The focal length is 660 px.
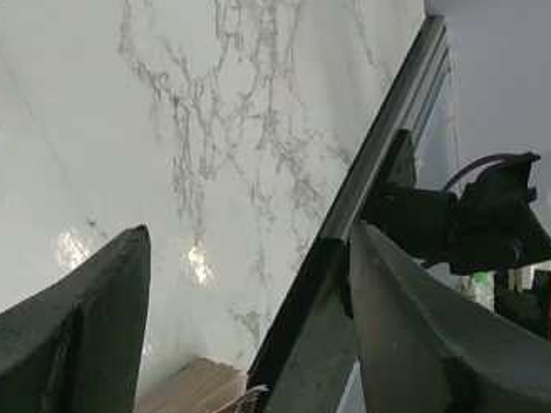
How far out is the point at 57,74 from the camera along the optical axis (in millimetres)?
238

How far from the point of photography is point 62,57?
0.239 m

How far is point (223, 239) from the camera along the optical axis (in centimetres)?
36.3

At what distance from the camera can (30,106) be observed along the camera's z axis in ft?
0.750

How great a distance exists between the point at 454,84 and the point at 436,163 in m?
0.113

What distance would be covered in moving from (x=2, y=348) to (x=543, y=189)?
482mm

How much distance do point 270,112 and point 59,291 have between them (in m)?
0.304

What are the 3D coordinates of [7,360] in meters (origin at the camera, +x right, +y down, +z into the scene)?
(-0.031, 0.018, 0.076)

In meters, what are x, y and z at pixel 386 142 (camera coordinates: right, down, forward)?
(0.100, -0.058, 0.596)

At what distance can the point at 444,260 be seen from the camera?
556 mm

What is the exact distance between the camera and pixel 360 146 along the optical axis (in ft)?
1.871

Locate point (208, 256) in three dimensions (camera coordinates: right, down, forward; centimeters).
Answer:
(-3.6, 2.6, 35.1)

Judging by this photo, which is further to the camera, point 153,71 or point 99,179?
point 153,71

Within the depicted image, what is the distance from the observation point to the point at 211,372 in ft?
1.108

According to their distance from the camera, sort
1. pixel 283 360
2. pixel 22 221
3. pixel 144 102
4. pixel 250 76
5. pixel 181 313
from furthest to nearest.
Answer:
1. pixel 283 360
2. pixel 250 76
3. pixel 181 313
4. pixel 144 102
5. pixel 22 221

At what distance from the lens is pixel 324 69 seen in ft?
1.524

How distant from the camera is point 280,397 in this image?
0.447 m

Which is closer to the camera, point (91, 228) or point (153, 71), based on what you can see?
point (91, 228)

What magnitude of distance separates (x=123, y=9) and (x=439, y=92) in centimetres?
56.7

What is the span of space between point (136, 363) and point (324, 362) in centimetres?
39.1

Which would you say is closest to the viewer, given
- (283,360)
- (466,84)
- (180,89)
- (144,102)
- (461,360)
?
(461,360)

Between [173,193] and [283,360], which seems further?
[283,360]

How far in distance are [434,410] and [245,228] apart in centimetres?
30.4
